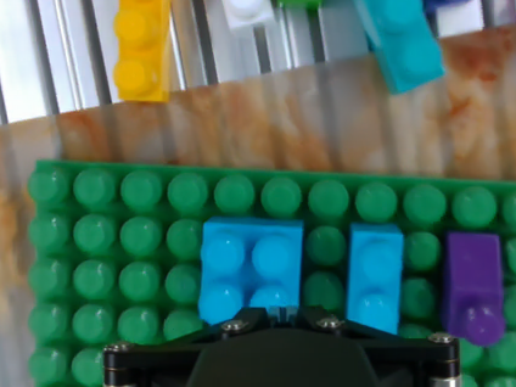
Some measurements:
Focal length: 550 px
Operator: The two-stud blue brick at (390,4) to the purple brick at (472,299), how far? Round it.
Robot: My estimate is 0.19 m.
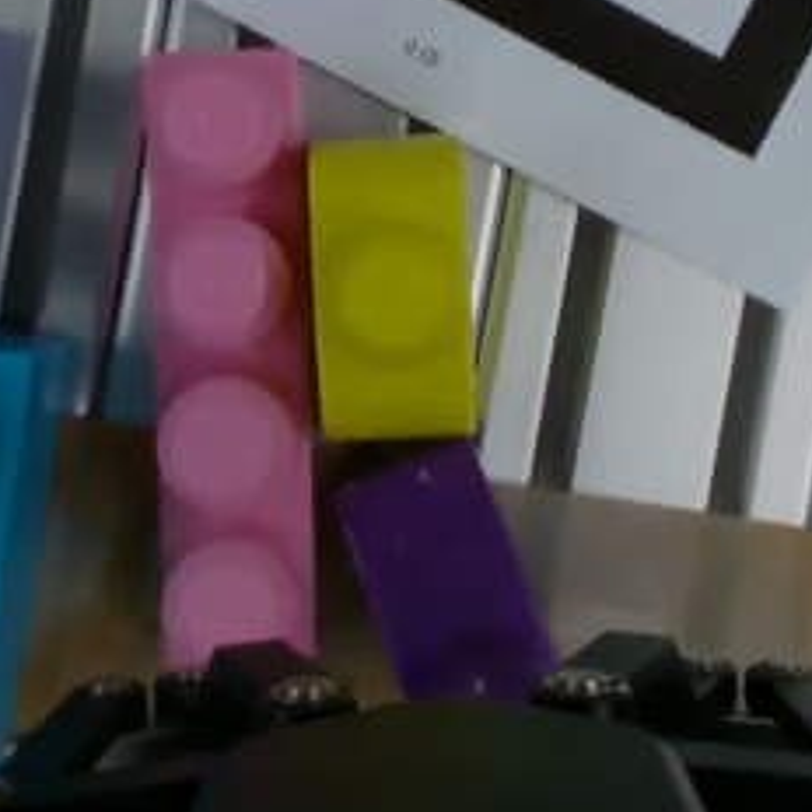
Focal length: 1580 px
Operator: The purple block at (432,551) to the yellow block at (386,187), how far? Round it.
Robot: My estimate is 0.07 m.
